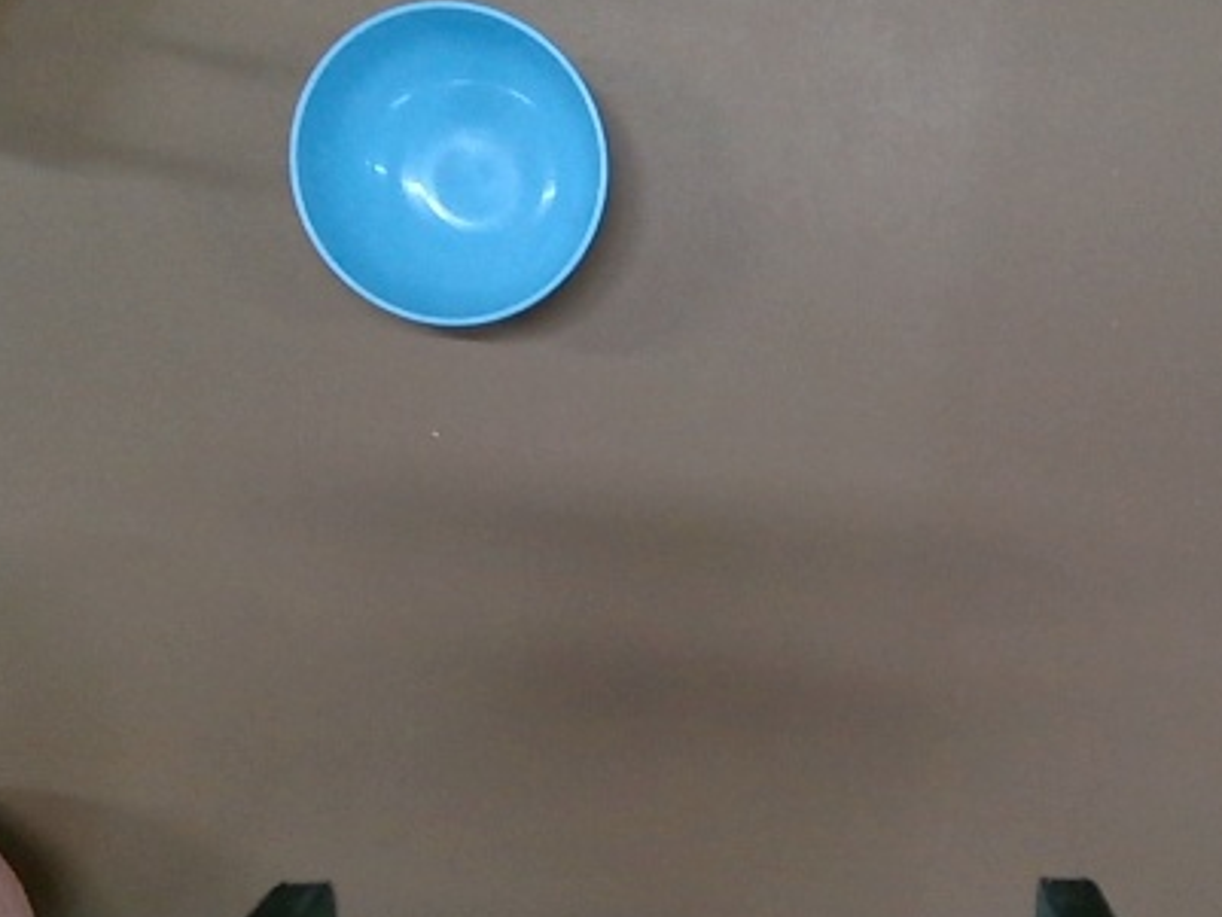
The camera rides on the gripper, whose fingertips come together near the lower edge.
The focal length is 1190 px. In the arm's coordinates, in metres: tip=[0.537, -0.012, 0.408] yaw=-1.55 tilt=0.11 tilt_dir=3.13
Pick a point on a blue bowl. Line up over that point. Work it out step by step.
Blue bowl: pixel (446, 141)
Where the gripper would land: (746, 421)
Gap right in the image ≈ -0.132 m
Gap up in the image ≈ 0.132 m
Image right, in the arm's axes = (cos(yaw), sin(yaw)) = (cos(-1.55), sin(-1.55)) = (0.021, -1.000)
Image up, in the arm's axes = (-sin(yaw), cos(yaw)) = (1.000, 0.021)
Move = gap right × image right + gap up × image up = -0.132 × (0.021, -1.000) + 0.132 × (1.000, 0.021) = (0.129, 0.135) m
New position = tip + move = (0.537, -0.012) + (0.129, 0.135) = (0.666, 0.123) m
Distance to move = √(0.129² + 0.135²) = 0.187 m
Lined up before moving (within 0.02 m)? 0.187 ≥ 0.02, so no
